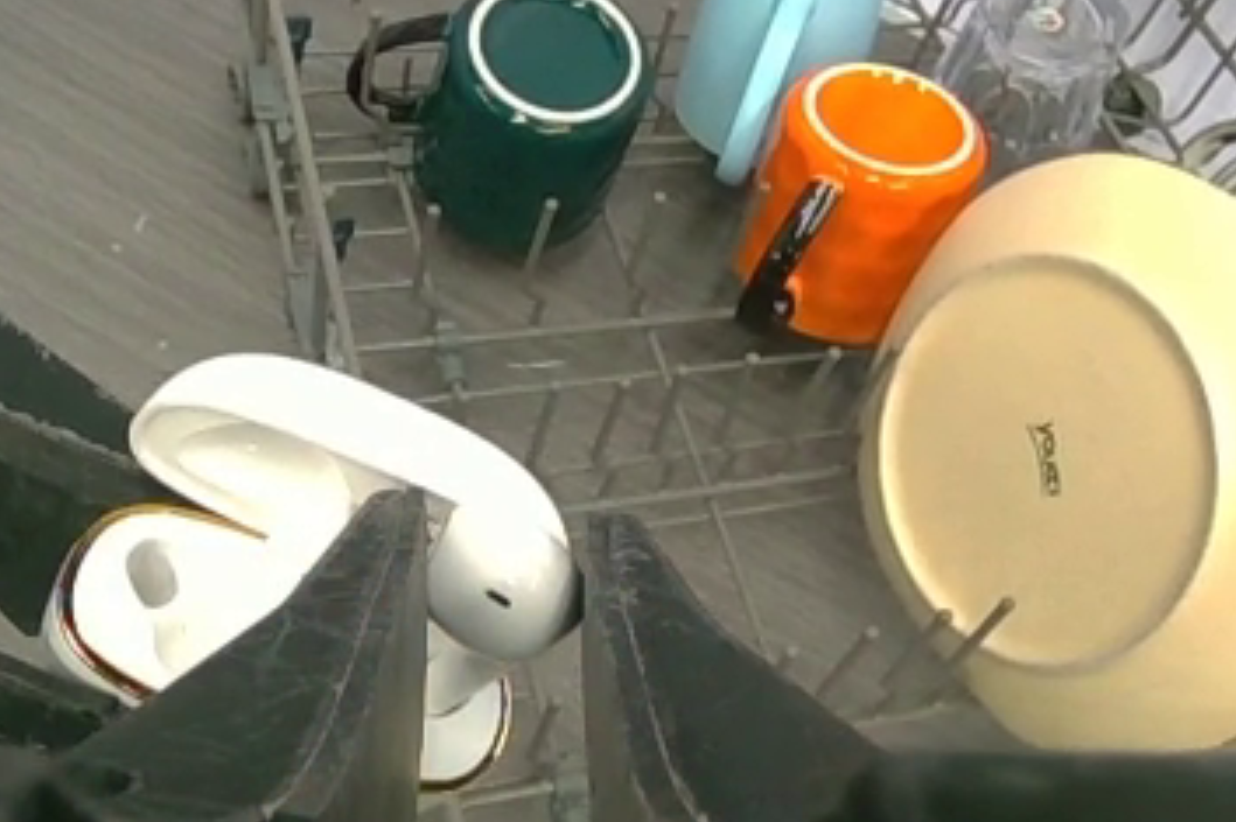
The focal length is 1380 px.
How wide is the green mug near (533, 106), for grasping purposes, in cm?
~10.9 centimeters.
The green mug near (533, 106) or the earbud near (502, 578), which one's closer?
The earbud.
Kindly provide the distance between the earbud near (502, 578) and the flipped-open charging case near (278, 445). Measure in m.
~0.030 meters.
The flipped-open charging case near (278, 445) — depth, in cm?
~15.3 centimeters.
